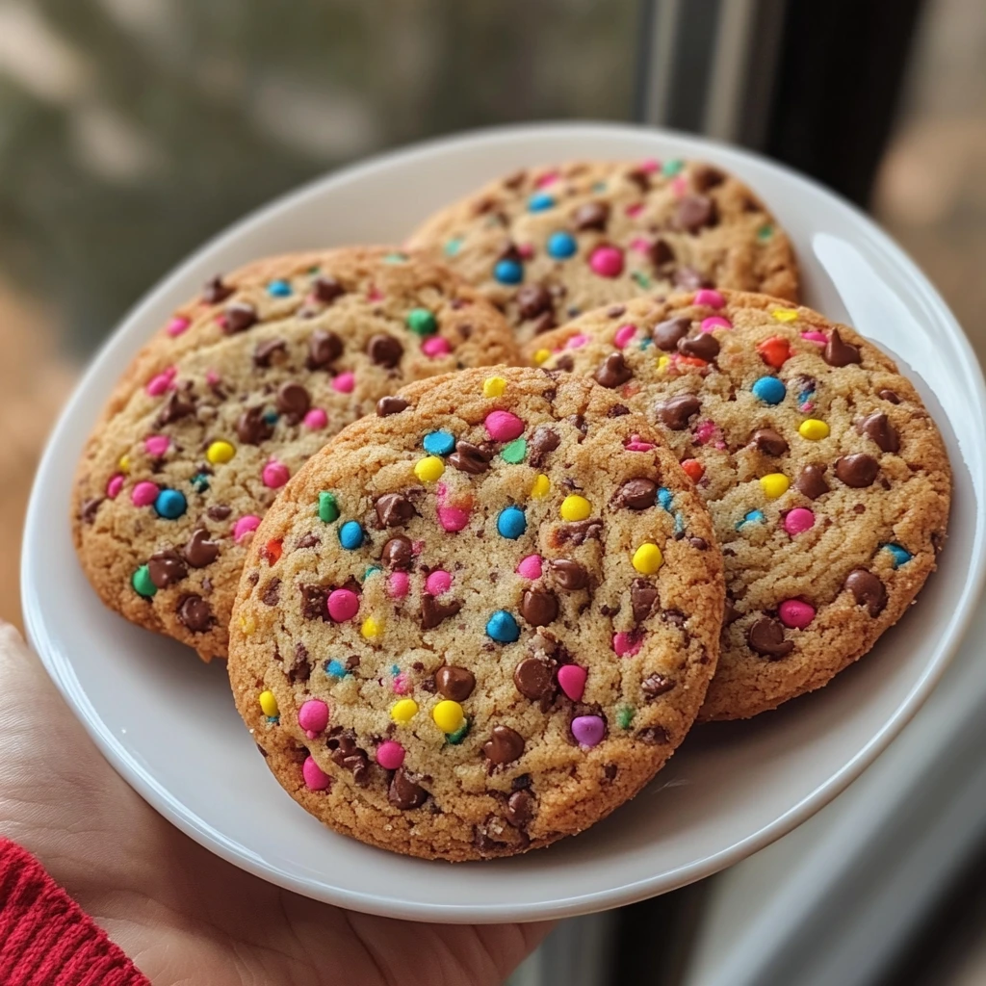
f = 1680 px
(1) The cookie at (478, 615) less wide than 50 millimetres?
Solution: No
(2) I'm curious how wide the stack of cookies at (510, 498) is. Roughly is fine. Say it as you would aloud.
Solution: One hundred sixty-three millimetres
(3) How far is it from the stack of cookies at (510, 498) over to the cookie at (478, 615)? Roughly is fine. Say it as you would aloud.
Solution: Twenty-three millimetres
